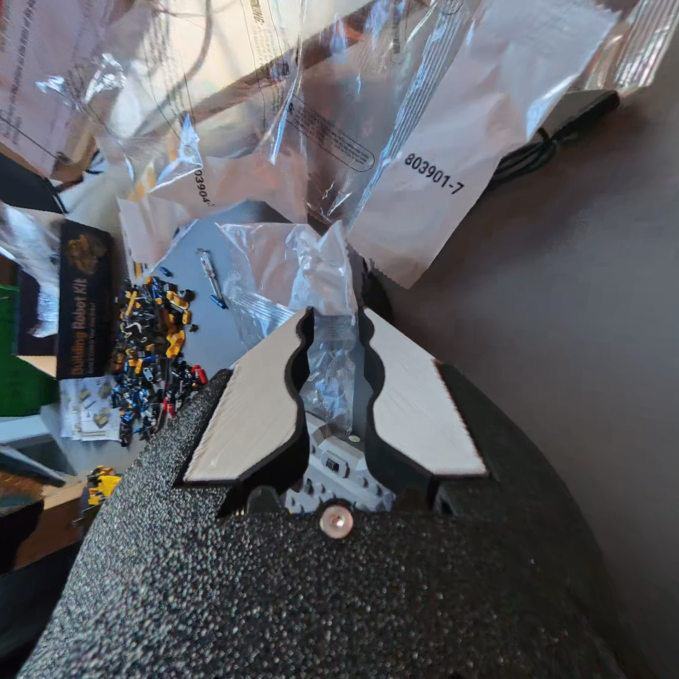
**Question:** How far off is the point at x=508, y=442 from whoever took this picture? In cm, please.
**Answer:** 7.1 centimeters

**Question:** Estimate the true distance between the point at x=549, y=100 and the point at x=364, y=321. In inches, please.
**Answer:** 4.1 inches

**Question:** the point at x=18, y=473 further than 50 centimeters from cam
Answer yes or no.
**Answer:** no

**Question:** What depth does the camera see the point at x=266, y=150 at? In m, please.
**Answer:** 0.177 meters

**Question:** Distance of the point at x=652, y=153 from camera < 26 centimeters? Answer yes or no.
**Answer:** yes

